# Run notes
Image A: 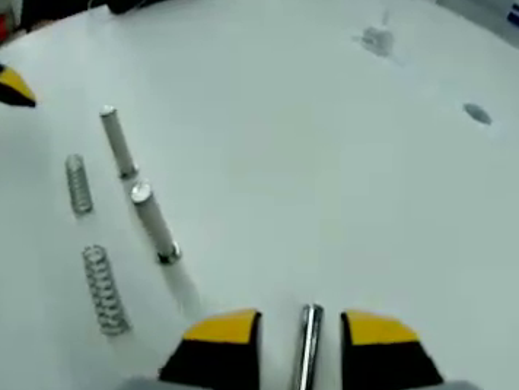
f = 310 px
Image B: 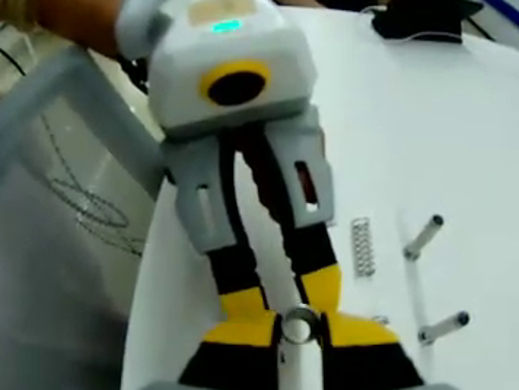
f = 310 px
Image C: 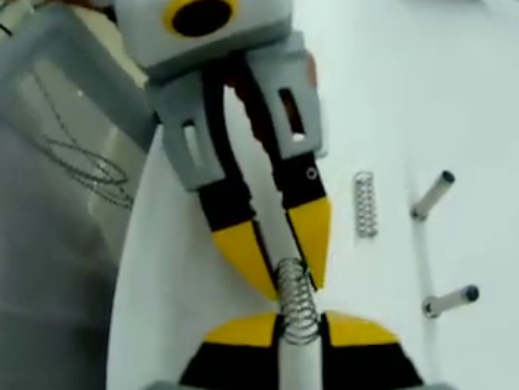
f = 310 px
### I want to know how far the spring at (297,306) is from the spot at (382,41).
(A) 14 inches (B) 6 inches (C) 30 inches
A

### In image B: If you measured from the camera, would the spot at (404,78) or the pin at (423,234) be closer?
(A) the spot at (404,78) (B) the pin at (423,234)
B

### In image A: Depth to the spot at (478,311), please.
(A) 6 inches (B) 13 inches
A

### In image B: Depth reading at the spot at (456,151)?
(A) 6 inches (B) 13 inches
B

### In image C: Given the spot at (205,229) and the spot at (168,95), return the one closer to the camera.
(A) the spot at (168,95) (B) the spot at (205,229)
A

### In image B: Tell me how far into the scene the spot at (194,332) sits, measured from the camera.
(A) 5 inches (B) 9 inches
B

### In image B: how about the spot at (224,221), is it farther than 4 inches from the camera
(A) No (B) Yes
B

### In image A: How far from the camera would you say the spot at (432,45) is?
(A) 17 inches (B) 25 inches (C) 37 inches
A

